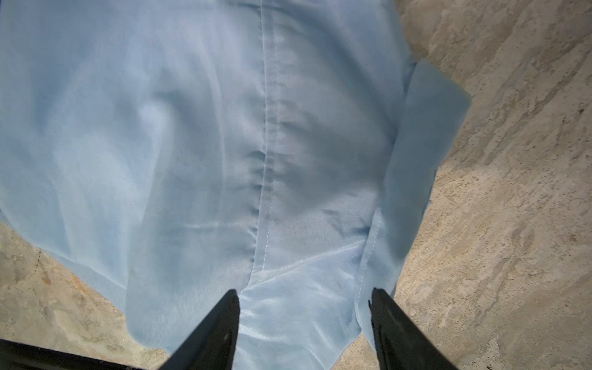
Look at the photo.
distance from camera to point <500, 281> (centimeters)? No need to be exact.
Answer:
About 18 centimeters.
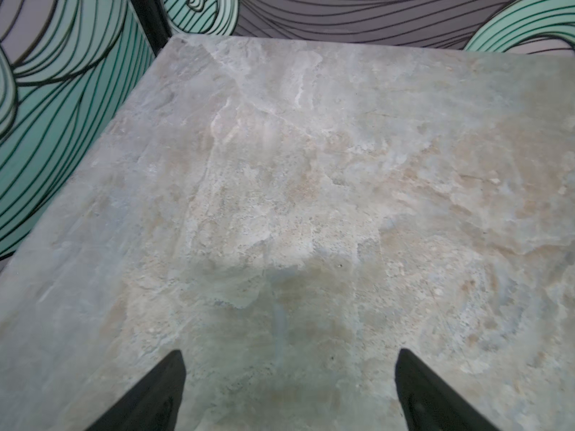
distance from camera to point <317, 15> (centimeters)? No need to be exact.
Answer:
About 35 centimeters.
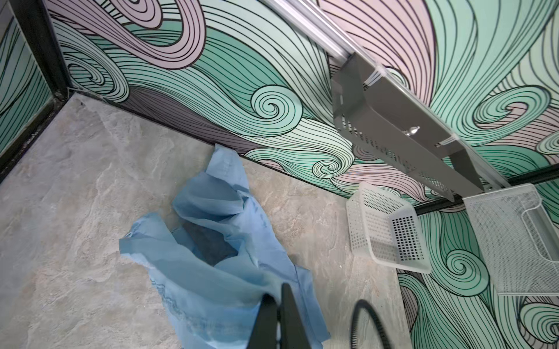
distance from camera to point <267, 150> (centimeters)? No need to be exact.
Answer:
About 63 centimeters.
